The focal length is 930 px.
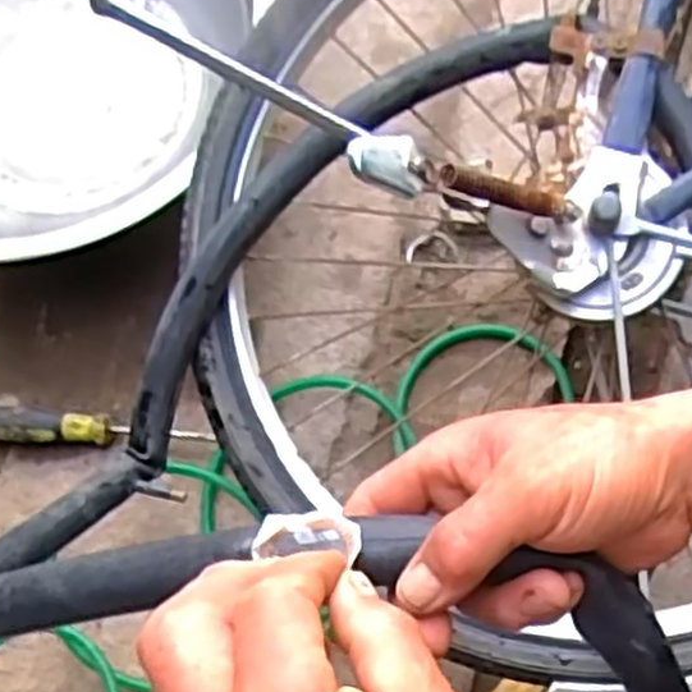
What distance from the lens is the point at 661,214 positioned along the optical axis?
1.836 feet

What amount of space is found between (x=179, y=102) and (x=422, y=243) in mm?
226

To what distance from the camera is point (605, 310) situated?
0.565 meters

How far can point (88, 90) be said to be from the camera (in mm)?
835

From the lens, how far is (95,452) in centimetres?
73.7

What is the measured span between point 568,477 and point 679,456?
4.6 cm

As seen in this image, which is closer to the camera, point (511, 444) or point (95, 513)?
point (511, 444)

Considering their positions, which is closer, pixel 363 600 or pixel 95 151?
pixel 363 600

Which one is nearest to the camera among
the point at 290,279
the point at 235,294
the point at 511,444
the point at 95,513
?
the point at 511,444

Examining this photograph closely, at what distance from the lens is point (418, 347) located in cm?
75.0

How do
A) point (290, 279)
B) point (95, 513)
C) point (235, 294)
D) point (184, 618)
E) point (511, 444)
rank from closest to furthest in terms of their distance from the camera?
point (184, 618), point (511, 444), point (95, 513), point (235, 294), point (290, 279)

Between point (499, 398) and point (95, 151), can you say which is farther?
point (95, 151)

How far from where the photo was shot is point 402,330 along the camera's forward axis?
755 millimetres

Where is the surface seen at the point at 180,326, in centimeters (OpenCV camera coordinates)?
(-10.3, -0.9, 63.0)

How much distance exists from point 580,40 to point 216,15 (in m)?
0.347

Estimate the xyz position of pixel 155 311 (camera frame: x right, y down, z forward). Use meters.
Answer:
(-0.147, -0.022, 0.781)

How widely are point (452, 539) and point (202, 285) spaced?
1.189ft

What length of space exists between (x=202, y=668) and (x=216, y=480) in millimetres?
416

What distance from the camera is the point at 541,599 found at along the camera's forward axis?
315 mm

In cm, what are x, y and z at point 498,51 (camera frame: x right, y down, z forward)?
(10.1, -18.5, 62.3)

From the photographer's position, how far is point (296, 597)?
0.273 m

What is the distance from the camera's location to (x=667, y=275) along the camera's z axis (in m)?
0.547

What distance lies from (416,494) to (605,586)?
80 millimetres
